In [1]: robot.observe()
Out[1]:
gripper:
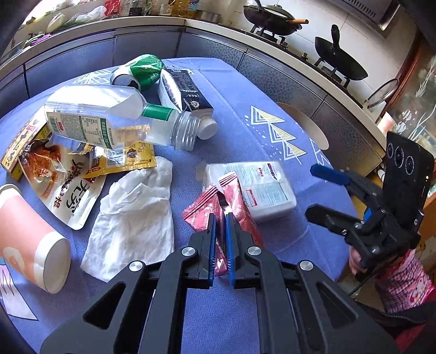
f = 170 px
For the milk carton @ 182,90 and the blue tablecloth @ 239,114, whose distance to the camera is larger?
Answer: the blue tablecloth
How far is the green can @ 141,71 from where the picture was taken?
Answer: roughly 196mm
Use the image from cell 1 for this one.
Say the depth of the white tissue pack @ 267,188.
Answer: roughly 166mm
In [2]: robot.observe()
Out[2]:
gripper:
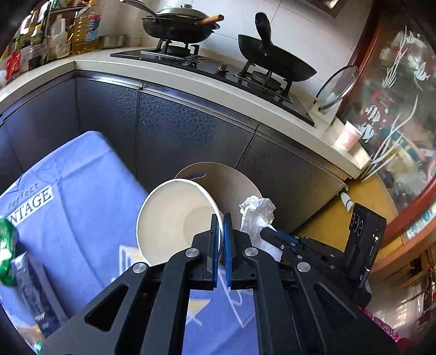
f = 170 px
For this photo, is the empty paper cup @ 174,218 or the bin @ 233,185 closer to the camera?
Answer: the empty paper cup
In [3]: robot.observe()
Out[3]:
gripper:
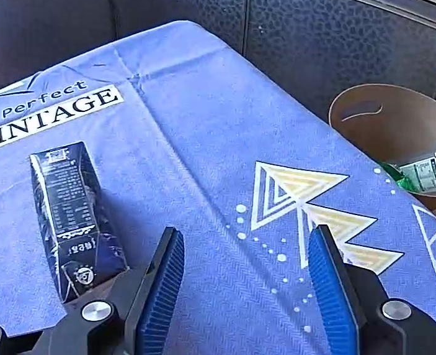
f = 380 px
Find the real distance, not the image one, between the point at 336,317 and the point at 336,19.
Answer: roughly 604mm
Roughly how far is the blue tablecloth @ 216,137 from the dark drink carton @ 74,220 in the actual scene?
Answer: roughly 167mm
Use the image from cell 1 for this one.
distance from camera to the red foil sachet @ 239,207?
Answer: roughly 128mm
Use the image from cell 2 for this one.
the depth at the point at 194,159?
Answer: roughly 557mm
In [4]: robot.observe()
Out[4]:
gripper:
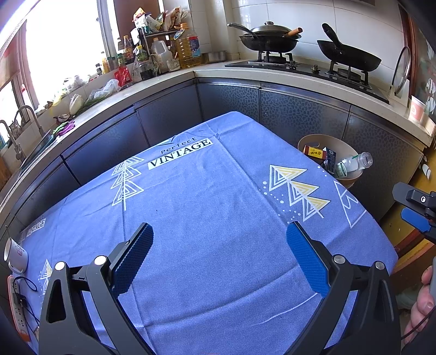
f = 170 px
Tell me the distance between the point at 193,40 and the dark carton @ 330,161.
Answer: roughly 1056mm
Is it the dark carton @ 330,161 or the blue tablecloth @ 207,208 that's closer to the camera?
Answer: the blue tablecloth
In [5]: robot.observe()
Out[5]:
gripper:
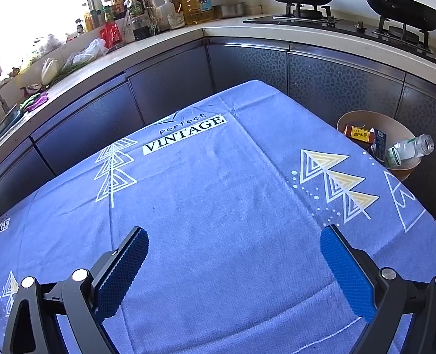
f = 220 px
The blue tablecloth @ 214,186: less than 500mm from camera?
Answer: yes
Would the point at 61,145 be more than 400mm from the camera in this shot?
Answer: yes
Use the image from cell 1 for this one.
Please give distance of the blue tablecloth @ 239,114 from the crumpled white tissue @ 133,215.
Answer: roughly 240mm
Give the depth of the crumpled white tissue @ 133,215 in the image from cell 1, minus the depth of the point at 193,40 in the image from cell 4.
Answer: -674mm
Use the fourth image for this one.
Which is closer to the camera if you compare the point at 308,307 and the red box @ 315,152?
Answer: the point at 308,307
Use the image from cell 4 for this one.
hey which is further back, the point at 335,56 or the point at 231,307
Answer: the point at 335,56
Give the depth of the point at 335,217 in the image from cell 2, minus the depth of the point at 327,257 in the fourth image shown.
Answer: 445mm
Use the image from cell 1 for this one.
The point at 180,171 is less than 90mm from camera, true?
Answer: no
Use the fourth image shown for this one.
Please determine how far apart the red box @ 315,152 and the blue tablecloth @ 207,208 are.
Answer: roughly 288mm
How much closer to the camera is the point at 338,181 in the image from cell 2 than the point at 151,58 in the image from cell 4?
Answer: 378mm
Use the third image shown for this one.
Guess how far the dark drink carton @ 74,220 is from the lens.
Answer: roughly 226mm
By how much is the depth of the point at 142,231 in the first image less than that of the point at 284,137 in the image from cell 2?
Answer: 302mm
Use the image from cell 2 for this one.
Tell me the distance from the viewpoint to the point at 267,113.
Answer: roughly 385mm
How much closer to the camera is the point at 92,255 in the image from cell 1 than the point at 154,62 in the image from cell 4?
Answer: 758mm
